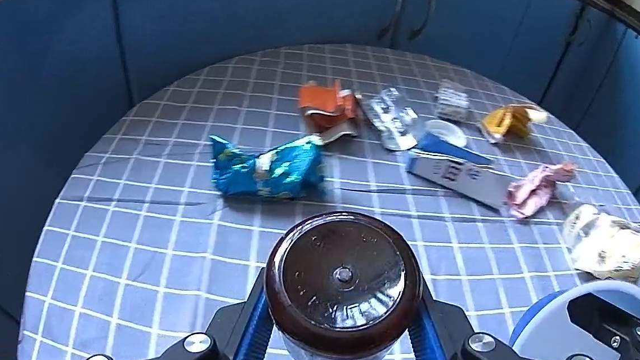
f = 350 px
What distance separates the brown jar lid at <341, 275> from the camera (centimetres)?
9.6 cm
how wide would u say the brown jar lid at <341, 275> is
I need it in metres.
0.045 m
